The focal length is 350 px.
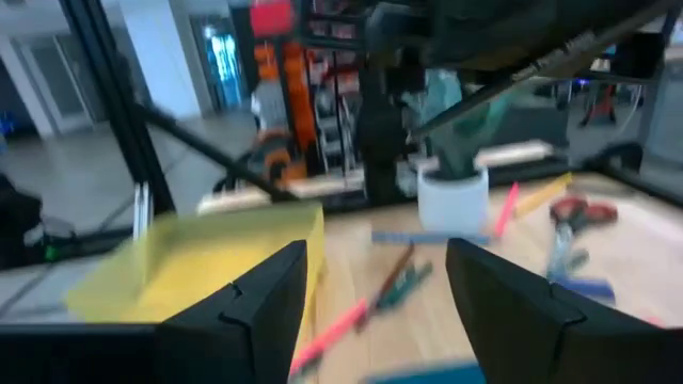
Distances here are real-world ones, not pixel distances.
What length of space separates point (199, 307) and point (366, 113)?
0.473 metres

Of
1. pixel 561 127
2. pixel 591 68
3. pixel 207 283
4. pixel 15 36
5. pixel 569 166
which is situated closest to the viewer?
pixel 591 68

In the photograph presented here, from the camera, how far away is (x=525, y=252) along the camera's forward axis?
421 mm

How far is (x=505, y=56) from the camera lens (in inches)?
5.38

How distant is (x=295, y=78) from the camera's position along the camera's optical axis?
2353 mm

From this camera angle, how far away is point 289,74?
236.0 cm

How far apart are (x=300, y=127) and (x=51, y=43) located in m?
3.904

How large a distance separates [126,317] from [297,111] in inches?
88.12

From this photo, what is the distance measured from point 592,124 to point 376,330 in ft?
13.054

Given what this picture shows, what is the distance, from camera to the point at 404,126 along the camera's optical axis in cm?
51.6

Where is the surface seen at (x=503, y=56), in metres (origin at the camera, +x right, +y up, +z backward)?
(0.063, 0.055, -0.136)

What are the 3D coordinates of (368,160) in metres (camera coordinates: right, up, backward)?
(0.040, 0.053, -0.553)

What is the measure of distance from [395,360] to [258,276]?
0.272 meters

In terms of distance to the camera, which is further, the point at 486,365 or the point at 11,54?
the point at 11,54

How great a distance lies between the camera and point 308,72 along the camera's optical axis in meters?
2.218

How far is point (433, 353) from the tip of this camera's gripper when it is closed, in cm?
24.4

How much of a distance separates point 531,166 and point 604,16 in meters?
0.556

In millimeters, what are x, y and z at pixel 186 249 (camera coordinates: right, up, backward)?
(-239, -84, -523)

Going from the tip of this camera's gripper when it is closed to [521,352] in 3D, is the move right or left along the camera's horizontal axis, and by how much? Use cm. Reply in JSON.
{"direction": "right", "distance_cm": 2.5}

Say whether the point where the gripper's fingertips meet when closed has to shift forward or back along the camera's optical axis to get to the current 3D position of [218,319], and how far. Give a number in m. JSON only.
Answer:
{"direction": "back", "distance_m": 0.051}

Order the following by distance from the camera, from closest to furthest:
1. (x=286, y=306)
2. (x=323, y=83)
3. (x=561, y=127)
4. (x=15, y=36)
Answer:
(x=286, y=306) < (x=561, y=127) < (x=323, y=83) < (x=15, y=36)

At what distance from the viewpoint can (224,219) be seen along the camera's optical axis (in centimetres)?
51.0

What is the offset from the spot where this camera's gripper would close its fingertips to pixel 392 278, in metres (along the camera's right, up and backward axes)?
(0.046, -0.081, -0.295)

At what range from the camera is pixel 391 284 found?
39.8cm

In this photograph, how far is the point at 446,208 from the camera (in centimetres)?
45.3

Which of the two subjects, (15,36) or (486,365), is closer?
(486,365)
